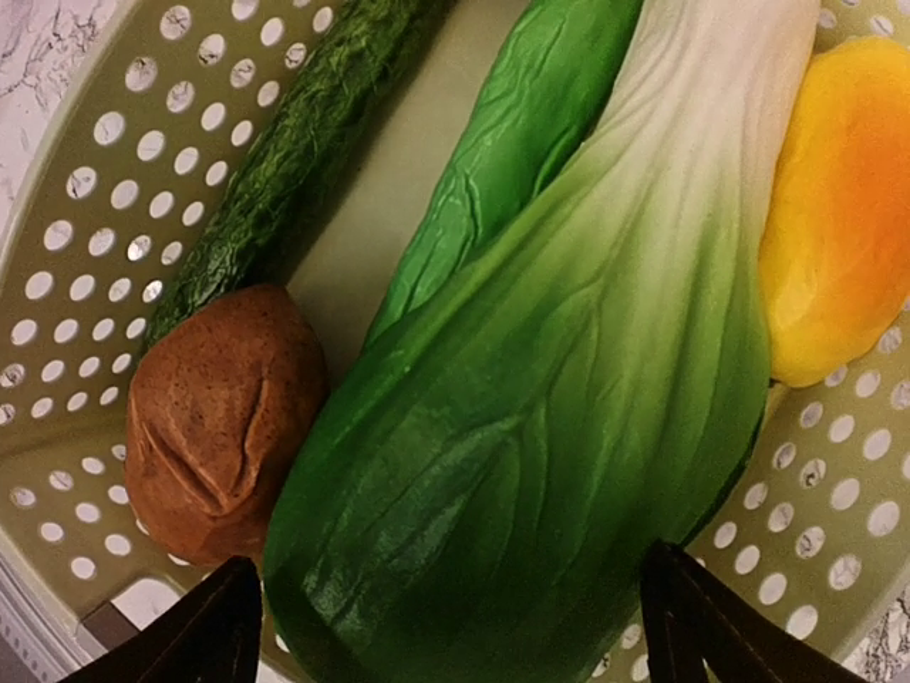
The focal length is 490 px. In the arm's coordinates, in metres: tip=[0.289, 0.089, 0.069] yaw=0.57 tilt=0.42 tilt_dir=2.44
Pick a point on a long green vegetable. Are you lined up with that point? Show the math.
Long green vegetable: at (289, 174)
Going straight down, the gripper lands at: (449, 586)
Error right in the picture ≈ -0.049 m
Error up in the picture ≈ 0.096 m
Picture right, in the arm's axes = (cos(yaw), sin(yaw)) = (cos(0.57), sin(0.57)) = (0.842, 0.540)
Picture up, in the arm's axes = (-sin(yaw), cos(yaw)) = (-0.540, 0.842)
Move = error right × picture right + error up × picture up = -0.049 × (0.842, 0.540) + 0.096 × (-0.540, 0.842) = (-0.093, 0.054) m
Target = tip + move = (0.289, 0.089) + (-0.093, 0.054) = (0.196, 0.143) m
Length of the move = √((-0.093)² + 0.054²) = 0.108 m
Lined up (within 0.02 m)? 0.108 ≥ 0.02, so no
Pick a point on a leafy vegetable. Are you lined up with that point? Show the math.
Leafy vegetable: at (555, 419)
Going straight down, the gripper lands at: (449, 586)
Error right in the picture ≈ 0.019 m
Error up in the picture ≈ 0.038 m
Picture right, in the arm's axes = (cos(yaw), sin(yaw)) = (cos(0.57), sin(0.57)) = (0.842, 0.540)
Picture up, in the arm's axes = (-sin(yaw), cos(yaw)) = (-0.540, 0.842)
Move = error right × picture right + error up × picture up = 0.019 × (0.842, 0.540) + 0.038 × (-0.540, 0.842) = (-0.005, 0.042) m
Target = tip + move = (0.289, 0.089) + (-0.005, 0.042) = (0.284, 0.131) m
Length of the move = √((-0.005)² + 0.042²) = 0.042 m
Lined up (within 0.02 m)? 0.042 ≥ 0.02, so no
